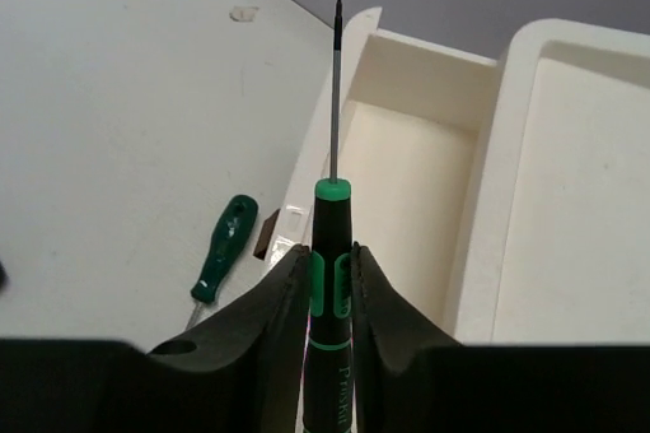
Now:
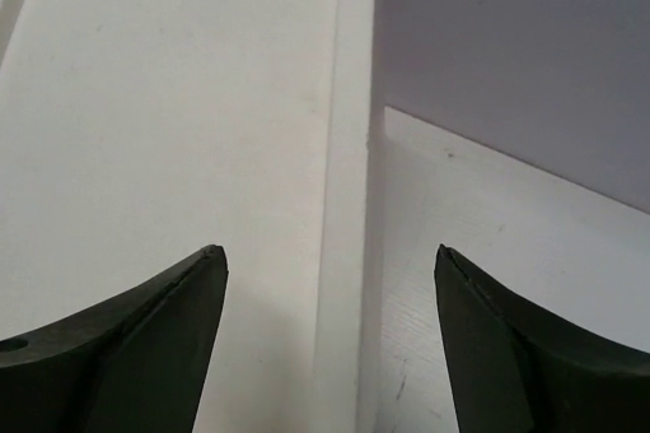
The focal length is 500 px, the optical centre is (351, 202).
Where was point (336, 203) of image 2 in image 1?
out of view
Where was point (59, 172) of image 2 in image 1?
[602, 321]
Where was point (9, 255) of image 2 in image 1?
hidden
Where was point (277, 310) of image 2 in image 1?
out of view
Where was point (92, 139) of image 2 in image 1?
[629, 292]
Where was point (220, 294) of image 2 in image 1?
on the gripper
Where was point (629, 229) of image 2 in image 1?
out of view
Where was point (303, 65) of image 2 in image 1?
out of view
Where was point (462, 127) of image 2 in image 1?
out of view
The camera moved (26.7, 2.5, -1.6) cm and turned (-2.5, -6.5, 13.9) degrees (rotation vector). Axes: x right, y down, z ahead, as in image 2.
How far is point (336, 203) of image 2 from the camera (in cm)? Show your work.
Match in image 1: out of view, so can't triangulate
Depth by eye ~ 16.6 cm
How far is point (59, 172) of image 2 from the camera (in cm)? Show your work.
Match in image 1: (602, 321)
Lens distortion: small
With the camera's turn undone = (602, 321) rotated by (2.5, 6.5, -13.9) degrees = (696, 231)
Disparity in x = 696 - 59 = 637 px
Pixels from centre = 696 - 351 = 345 px
Depth = (focal length * move right - pixels from centre * move ahead) / disparity = (500 * 26.7 - 345 * (-1.6)) / 637 = (13350 - (-552)) / 637 = 13902 / 637 = 21.8 cm
